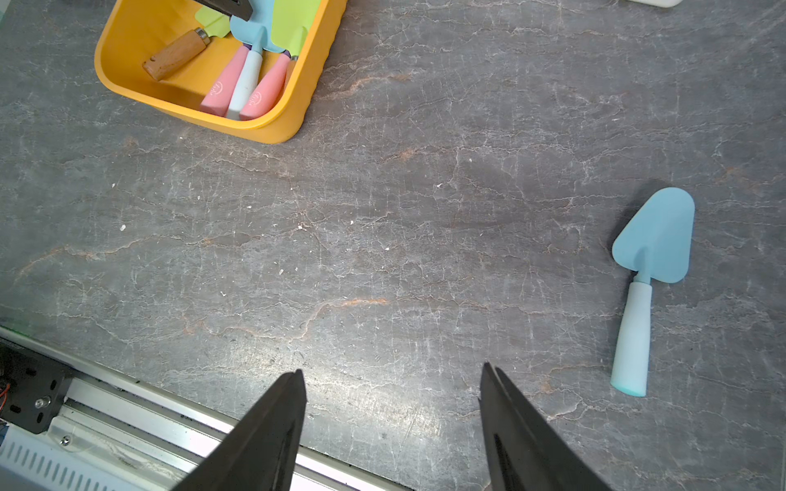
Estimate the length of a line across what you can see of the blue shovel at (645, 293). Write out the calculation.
Physical size ≈ 19.3 cm
Edge pixels: (634, 395), (657, 191)
Size in the image = √((657 - 634)² + (395 - 191)²) = 205 px
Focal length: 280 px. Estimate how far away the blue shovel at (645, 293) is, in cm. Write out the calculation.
Depth = focal length × physical size / size in the image = 280 × 19.3 / 205 = 26.4 cm
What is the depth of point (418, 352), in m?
0.31
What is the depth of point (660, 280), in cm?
29.0
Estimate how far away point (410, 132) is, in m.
0.35
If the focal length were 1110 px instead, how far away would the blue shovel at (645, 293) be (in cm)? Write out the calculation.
Depth = focal length × physical size / size in the image = 1110 × 19.3 / 205 = 104.5 cm
